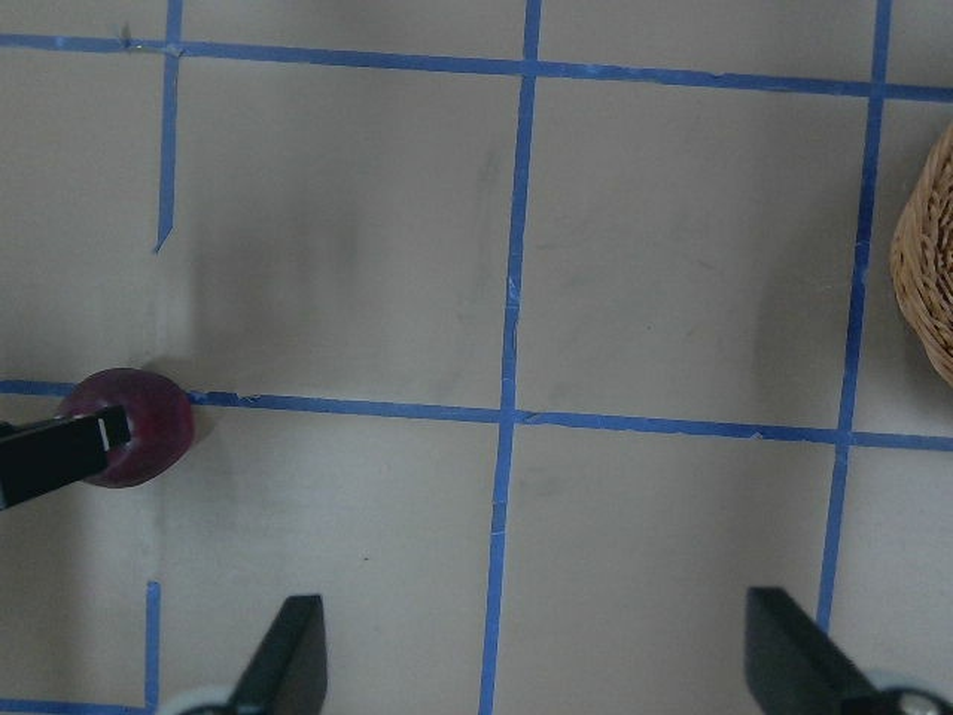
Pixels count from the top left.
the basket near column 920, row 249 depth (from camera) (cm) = 40.1
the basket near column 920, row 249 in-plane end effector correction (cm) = right by 24.4, then up by 9.3
